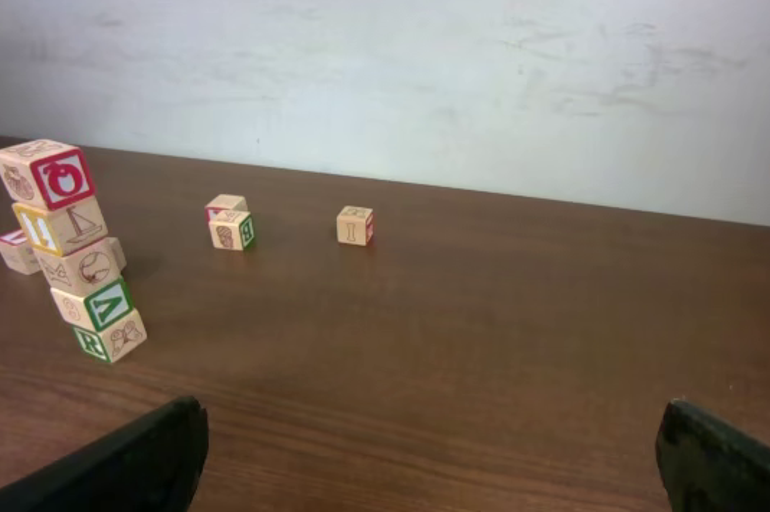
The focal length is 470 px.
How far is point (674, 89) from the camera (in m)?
0.534
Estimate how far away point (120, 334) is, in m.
0.330
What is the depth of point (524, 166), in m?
0.606
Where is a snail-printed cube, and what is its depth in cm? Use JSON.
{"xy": [42, 168], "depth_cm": 25.7}
